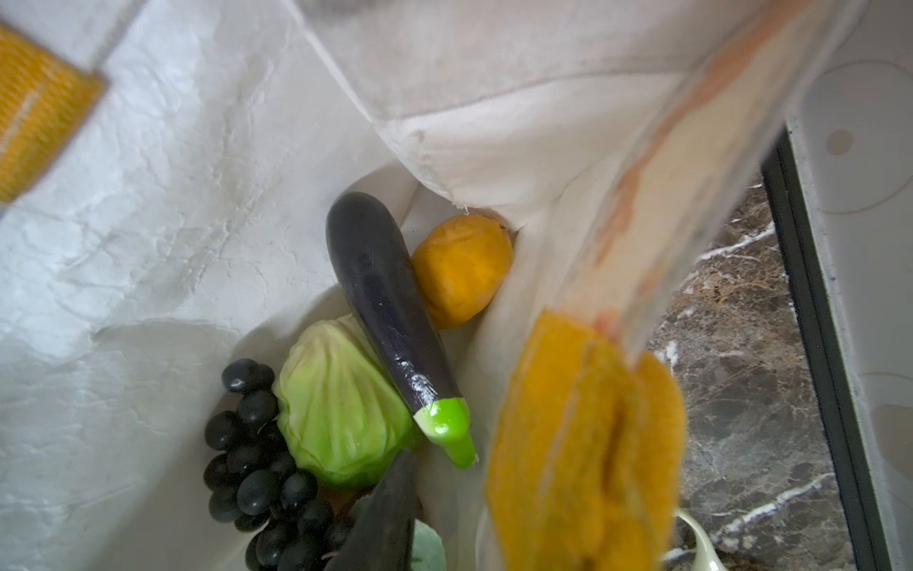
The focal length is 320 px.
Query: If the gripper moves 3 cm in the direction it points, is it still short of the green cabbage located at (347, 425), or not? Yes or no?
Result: yes
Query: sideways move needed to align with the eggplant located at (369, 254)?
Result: left: 3.4 cm
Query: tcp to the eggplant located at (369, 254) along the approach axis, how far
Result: 6.1 cm
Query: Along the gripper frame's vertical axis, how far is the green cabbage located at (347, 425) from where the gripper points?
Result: down: 3.1 cm
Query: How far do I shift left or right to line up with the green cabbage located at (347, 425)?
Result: left: 4.7 cm
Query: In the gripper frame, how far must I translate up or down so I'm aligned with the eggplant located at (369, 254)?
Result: up: 3.8 cm
